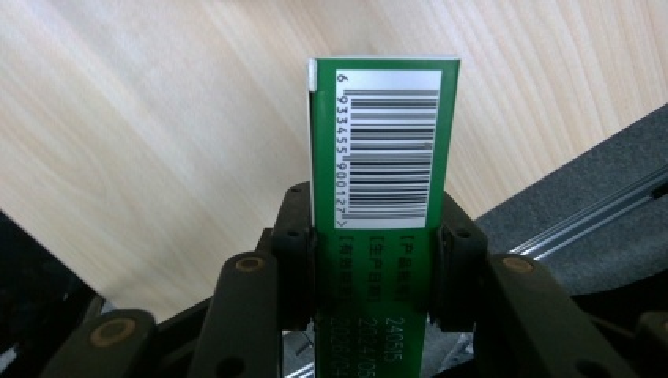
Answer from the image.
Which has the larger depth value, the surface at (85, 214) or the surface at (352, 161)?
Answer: surface at (85, 214)
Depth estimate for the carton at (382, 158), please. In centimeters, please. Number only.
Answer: 7.5
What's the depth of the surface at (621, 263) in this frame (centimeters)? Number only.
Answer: 110.6
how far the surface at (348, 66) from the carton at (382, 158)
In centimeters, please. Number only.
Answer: 2.0
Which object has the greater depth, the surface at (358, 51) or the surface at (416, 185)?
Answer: surface at (358, 51)
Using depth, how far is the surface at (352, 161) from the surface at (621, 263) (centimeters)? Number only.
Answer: 141.4
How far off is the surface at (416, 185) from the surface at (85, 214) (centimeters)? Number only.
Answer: 24.3
